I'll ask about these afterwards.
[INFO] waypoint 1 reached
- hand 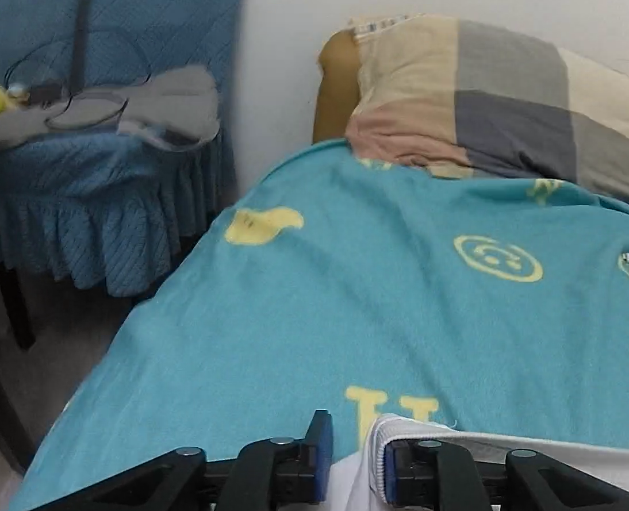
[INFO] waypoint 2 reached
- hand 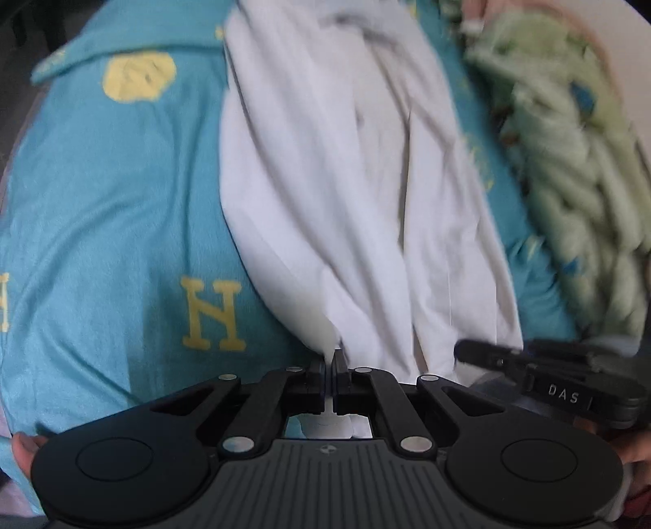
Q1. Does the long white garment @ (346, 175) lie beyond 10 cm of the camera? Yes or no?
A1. yes

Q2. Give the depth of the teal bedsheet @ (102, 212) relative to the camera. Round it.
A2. 15 cm, roughly.

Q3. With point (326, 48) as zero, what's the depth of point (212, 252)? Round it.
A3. I'd say -5 cm.

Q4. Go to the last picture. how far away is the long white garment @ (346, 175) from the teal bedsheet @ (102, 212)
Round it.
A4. It's about 17 cm.

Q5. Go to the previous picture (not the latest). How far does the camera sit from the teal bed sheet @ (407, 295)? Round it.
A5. That's 18 cm.

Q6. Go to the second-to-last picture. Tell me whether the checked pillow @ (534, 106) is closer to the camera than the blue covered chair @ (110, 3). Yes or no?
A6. yes

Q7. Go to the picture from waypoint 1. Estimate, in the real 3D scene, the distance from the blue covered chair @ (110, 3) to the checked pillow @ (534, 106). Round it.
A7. It comes to 81 cm.

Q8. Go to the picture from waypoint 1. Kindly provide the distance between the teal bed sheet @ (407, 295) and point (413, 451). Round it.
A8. My estimate is 9 cm.

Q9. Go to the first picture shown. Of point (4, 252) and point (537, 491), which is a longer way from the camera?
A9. Point (4, 252) lies farther out.

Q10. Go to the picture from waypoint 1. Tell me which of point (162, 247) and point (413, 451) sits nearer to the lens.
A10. Looks like point (413, 451).

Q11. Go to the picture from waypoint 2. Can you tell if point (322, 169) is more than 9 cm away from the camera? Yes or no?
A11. yes

